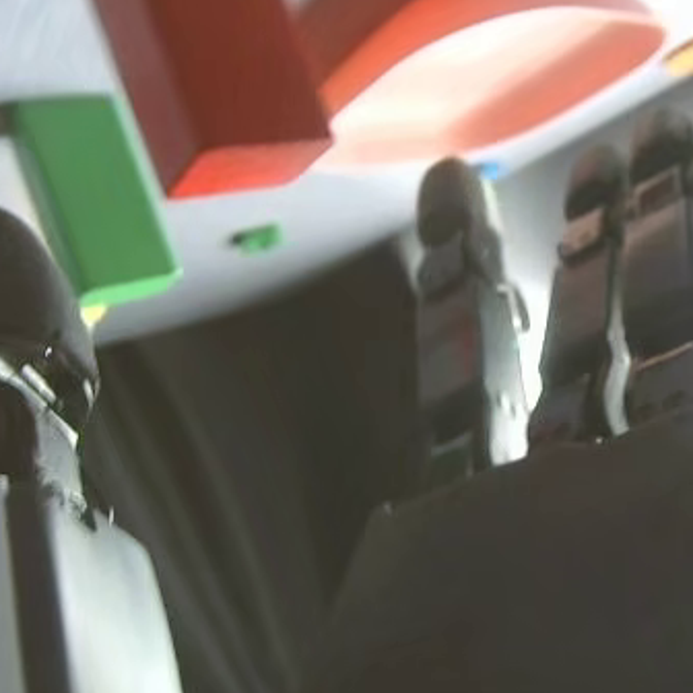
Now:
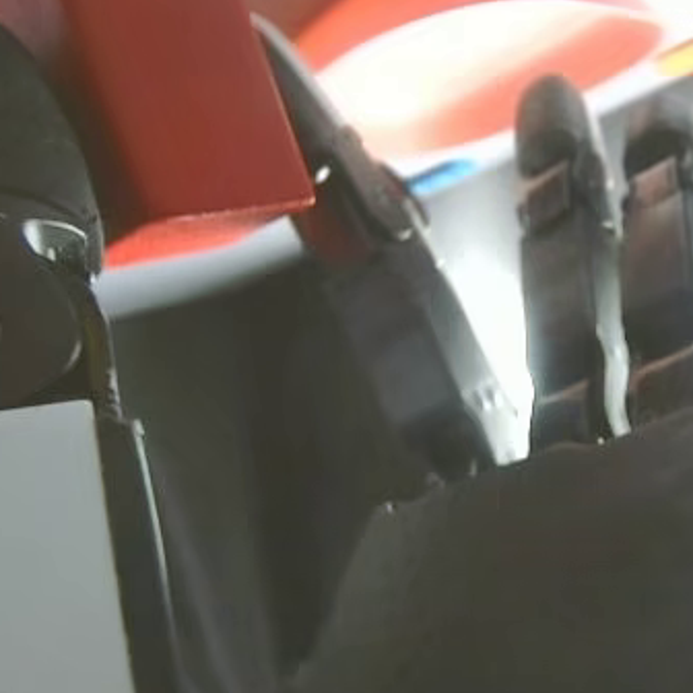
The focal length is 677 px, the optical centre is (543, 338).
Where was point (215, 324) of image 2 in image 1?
[260, 334]
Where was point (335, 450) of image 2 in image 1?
[375, 449]
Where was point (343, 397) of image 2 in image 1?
[382, 397]
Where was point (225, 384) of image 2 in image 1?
[271, 390]
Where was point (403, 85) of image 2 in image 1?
[434, 94]
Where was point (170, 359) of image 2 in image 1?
[219, 368]
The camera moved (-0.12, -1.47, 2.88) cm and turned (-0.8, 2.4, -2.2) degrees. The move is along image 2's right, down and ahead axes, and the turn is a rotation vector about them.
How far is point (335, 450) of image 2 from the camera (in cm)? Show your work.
Match in image 1: (375, 449)
Lens distortion: small
Without the rotation = (375, 449) rotated by (0.8, -2.4, 2.2) degrees = (341, 433)
Shift in y = 433 - 450 = -17 px
Pixels from centre = 433 - 338 = 95 px
Depth = (focal length * move down - pixels from centre * move ahead) / shift = (677 * (-1.47) - 95 * 2.88) / (-17) = (-995.19 - 273.6) / (-17) = -1268.79 / (-17) = 74.6 cm
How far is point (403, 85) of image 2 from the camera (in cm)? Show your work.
Match in image 1: (434, 94)
Lens distortion: small
Without the rotation = (434, 94) rotated by (0.8, -2.4, 2.2) degrees = (414, 77)
Shift in x = 414 - 403 = 11 px
Pixels from centre = 414 - 543 = -129 px
Depth = (focal length * move right - pixels from centre * move ahead) / shift = (677 * (-0.12) - (-129) * 2.88) / 11 = (-81.24 - (-371.52)) / 11 = 290.28 / 11 = 26.4 cm
